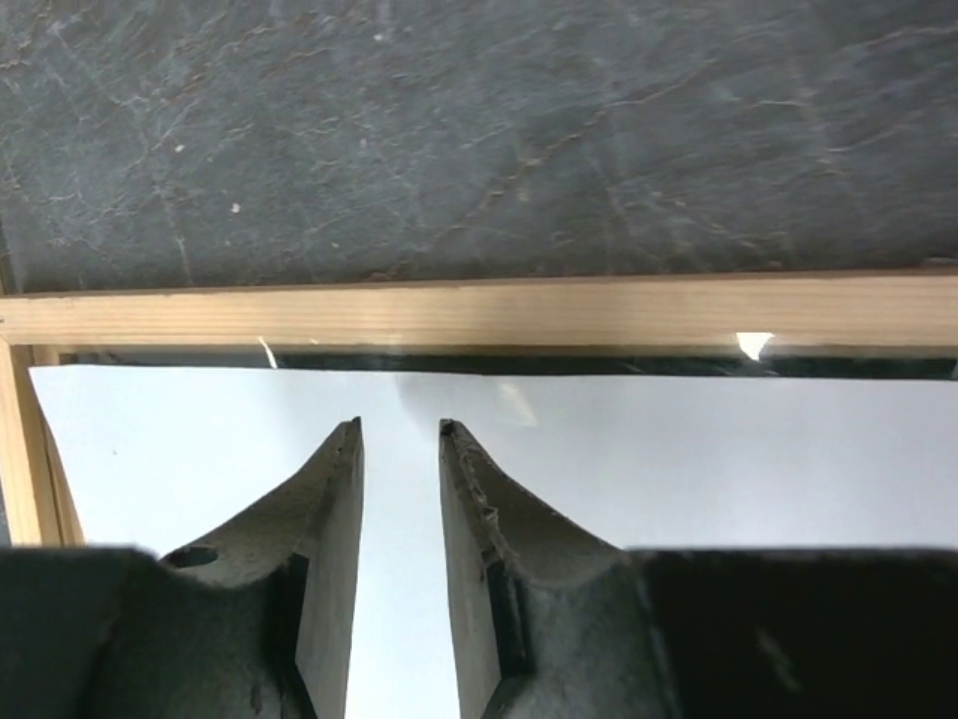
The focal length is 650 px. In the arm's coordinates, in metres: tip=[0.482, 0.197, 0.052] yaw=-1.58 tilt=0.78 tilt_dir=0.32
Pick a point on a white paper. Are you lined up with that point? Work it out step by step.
White paper: at (720, 463)
Spot straight below the gripper: (441, 400)
Error right in the image ≈ 0.074 m
Error up in the image ≈ -0.012 m
Image right, in the arm's axes = (cos(yaw), sin(yaw)) = (cos(-1.58), sin(-1.58)) = (-0.009, -1.000)
Image up, in the arm's axes = (-sin(yaw), cos(yaw)) = (1.000, -0.009)
Move = error right · image right + error up · image up = 0.074 · (-0.009, -1.000) + (-0.012) · (1.000, -0.009) = (-0.013, -0.074) m
Goal = tip + move = (0.482, 0.197) + (-0.013, -0.074) = (0.469, 0.123) m
Length of the move = √((-0.013)² + (-0.074)²) = 0.075 m
Lined up (within 0.02 m)? 0.075 ≥ 0.02, so no
